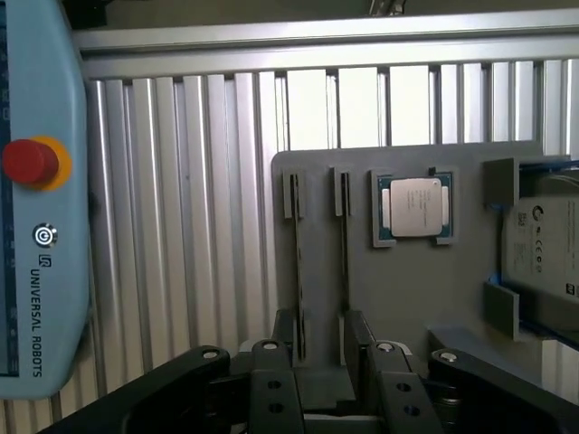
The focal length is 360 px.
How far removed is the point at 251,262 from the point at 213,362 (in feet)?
0.619

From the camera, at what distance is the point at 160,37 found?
0.275 metres

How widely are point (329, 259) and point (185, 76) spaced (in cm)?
18.3

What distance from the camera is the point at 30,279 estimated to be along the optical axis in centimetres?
25.0

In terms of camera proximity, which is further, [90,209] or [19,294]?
[90,209]

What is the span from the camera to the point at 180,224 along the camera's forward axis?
287 millimetres

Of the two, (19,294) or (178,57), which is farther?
(178,57)

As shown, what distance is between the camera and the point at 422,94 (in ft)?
0.909

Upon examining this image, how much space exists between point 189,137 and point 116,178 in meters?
0.068

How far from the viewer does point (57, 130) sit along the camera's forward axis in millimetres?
240

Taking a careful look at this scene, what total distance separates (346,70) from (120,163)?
19.4 centimetres

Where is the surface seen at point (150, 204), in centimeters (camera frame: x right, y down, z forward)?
(-11.1, -1.3, 28.7)

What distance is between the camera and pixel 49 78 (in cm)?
23.9

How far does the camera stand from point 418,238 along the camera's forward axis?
0.275 meters

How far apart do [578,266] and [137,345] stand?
31.2 cm

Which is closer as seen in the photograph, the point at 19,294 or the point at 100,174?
the point at 19,294

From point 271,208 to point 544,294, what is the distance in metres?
0.194

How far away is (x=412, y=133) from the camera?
27.8cm

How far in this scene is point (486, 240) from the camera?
0.899ft

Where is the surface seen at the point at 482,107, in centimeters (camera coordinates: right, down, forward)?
(15.4, -9.0, 27.9)

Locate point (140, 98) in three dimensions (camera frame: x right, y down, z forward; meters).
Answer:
(-0.118, -0.098, 0.282)
